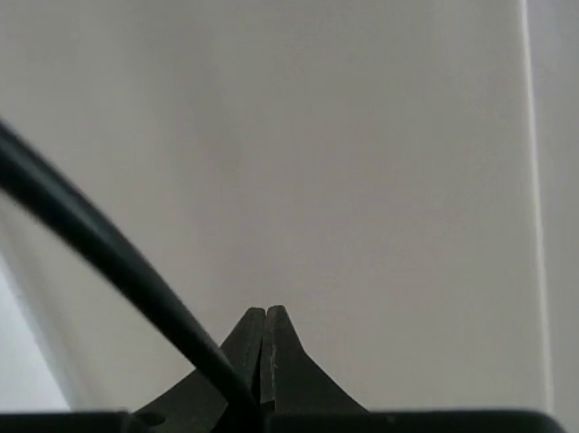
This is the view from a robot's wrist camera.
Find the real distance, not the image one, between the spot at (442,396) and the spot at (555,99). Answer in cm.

32.8cm

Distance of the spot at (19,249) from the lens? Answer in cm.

58.2cm

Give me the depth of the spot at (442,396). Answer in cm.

57.3cm

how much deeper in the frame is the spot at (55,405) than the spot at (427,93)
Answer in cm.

16.3cm

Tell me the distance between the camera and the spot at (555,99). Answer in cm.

44.2cm

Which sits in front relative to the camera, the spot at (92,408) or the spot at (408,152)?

the spot at (408,152)

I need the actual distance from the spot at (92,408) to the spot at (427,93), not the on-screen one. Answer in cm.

55.3cm

